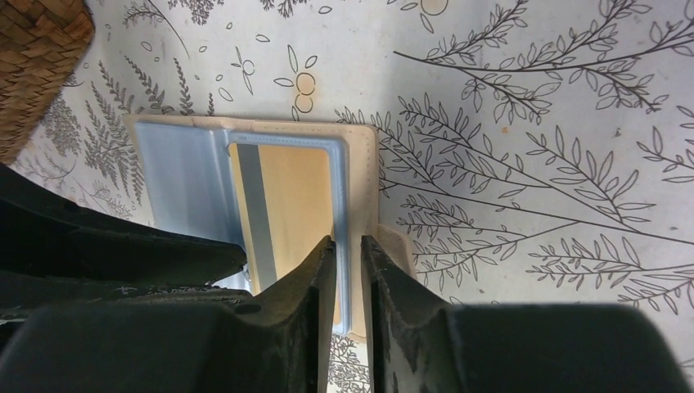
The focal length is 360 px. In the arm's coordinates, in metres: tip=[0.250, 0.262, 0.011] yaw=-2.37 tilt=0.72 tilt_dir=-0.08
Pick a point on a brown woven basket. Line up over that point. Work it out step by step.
Brown woven basket: at (47, 28)
Where the gripper would land: (356, 237)
Offset right in the picture: about -0.173 m
Offset up in the picture: about 0.092 m
Picture right, in the arm's axes = (cos(yaw), sin(yaw)) = (cos(-2.37), sin(-2.37)) = (-0.717, -0.697)
Picture up, in the arm's axes = (-sin(yaw), cos(yaw)) = (0.697, -0.717)
Move = offset right * picture right + offset up * picture up = -0.173 * (-0.717, -0.697) + 0.092 * (0.697, -0.717) = (0.188, 0.055) m
New position = tip + move = (0.250, 0.262) + (0.188, 0.055) = (0.438, 0.317) m
Length of the move = sqrt(0.188^2 + 0.055^2) = 0.196 m
Lined up before moving (within 0.02 m)? 0.196 >= 0.02, so no
